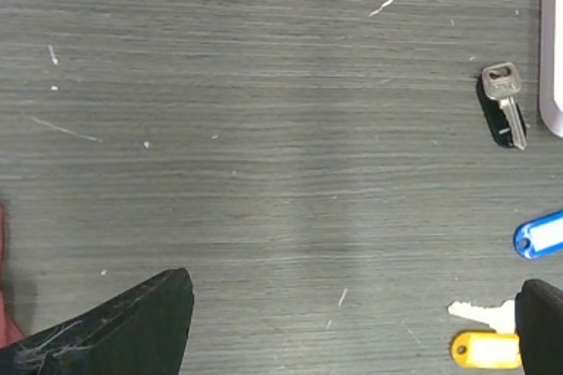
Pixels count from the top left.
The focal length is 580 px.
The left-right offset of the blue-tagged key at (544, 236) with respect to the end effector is 4 inches to the right.
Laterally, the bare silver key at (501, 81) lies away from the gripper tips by 3 inches to the right.
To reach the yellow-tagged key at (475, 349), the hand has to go right.
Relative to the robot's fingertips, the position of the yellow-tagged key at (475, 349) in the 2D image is lower.
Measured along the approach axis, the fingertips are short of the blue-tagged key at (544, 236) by 5 inches.
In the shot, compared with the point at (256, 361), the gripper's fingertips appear higher.
